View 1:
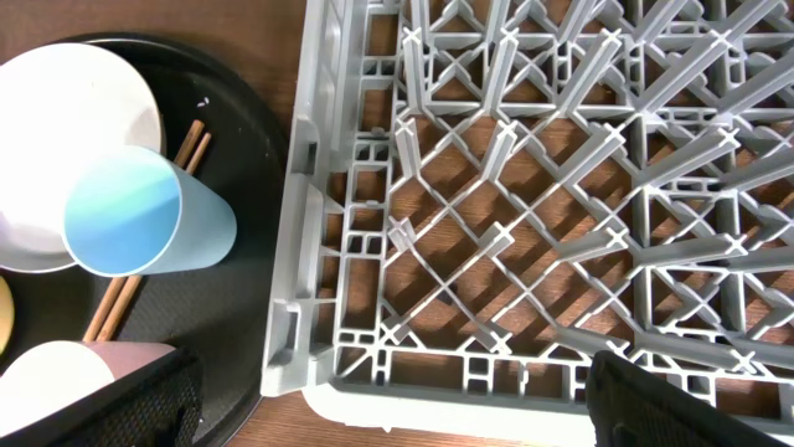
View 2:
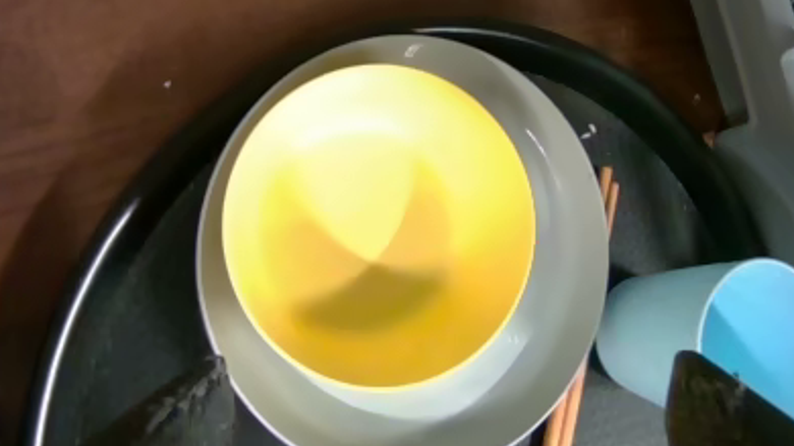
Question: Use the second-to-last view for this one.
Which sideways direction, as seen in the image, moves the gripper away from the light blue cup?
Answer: right

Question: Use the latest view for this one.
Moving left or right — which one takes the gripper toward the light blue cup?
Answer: right

